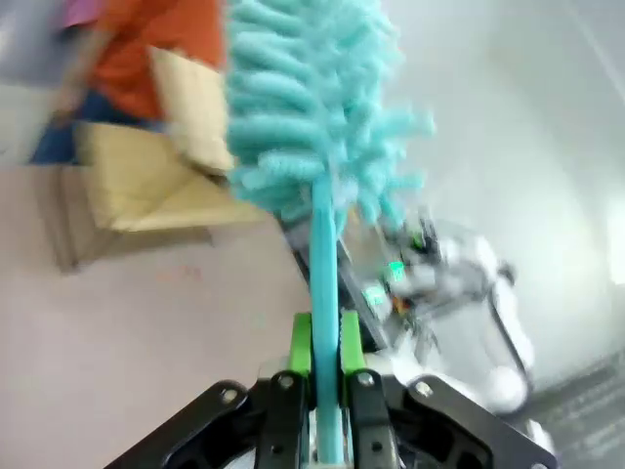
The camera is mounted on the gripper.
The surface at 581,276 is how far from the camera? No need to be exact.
237 centimeters

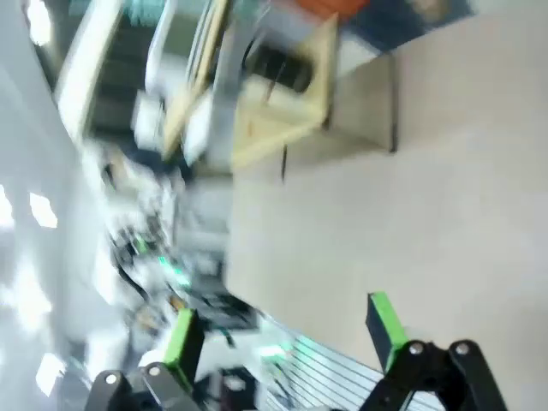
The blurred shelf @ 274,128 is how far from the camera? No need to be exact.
57 centimeters

